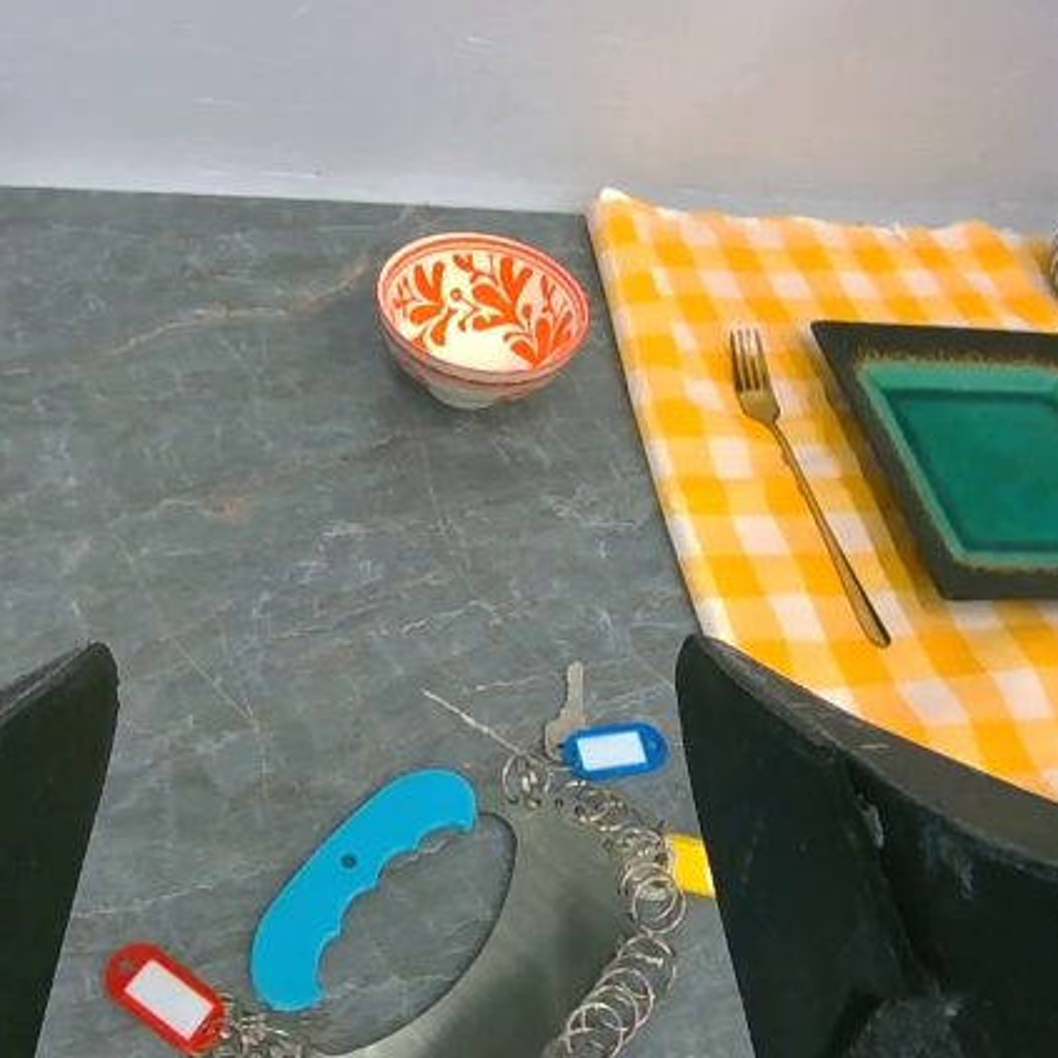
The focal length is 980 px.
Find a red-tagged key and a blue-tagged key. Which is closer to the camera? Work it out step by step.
Red-tagged key: pixel (166, 996), depth: about 35.2 cm
Blue-tagged key: pixel (614, 749), depth: about 43.5 cm
Comparison: 35.2 < 43.5
Closer to the camera: red-tagged key
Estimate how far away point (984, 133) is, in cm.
69.1
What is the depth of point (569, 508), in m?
0.52
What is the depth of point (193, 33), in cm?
58.7
